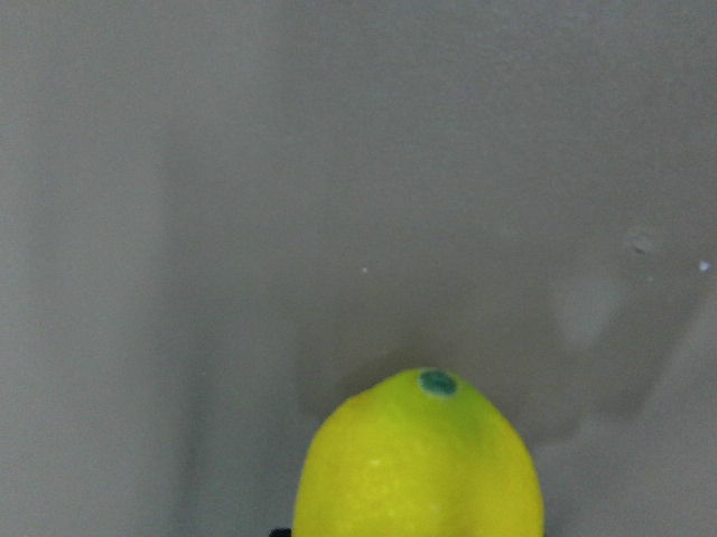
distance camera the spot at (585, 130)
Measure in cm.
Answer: 12.8
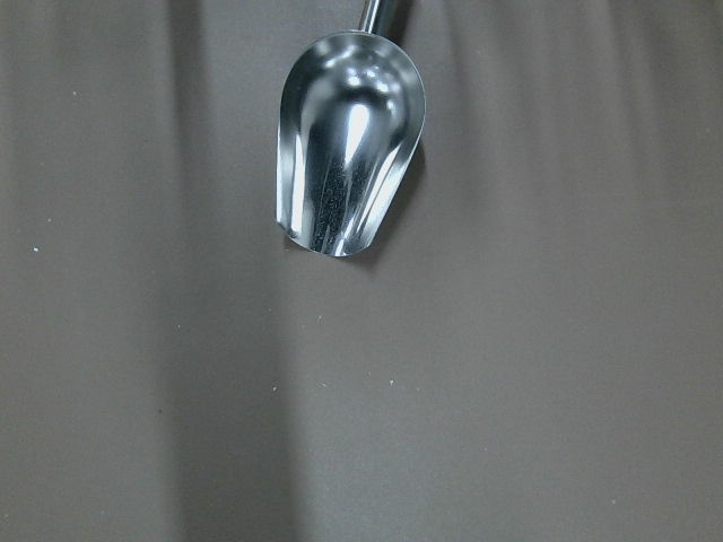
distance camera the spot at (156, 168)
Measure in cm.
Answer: 38.1
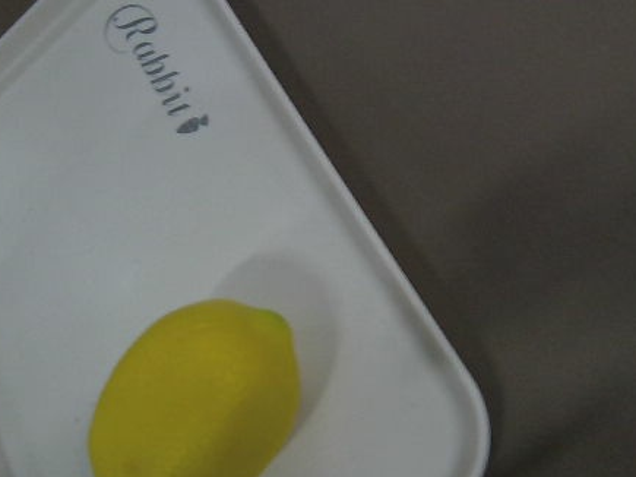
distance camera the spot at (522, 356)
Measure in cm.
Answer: 23.5
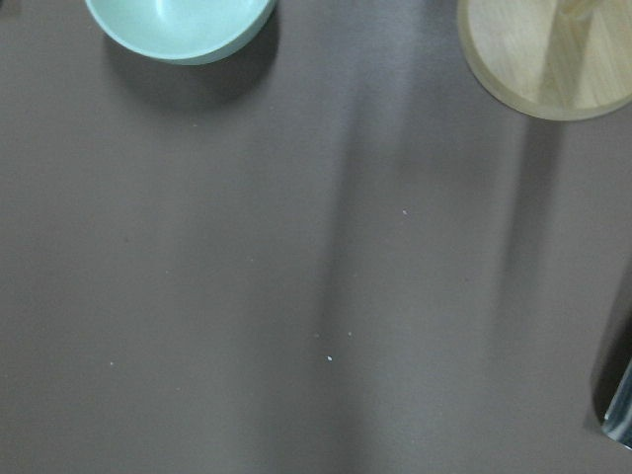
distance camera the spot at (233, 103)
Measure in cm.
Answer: 34.1
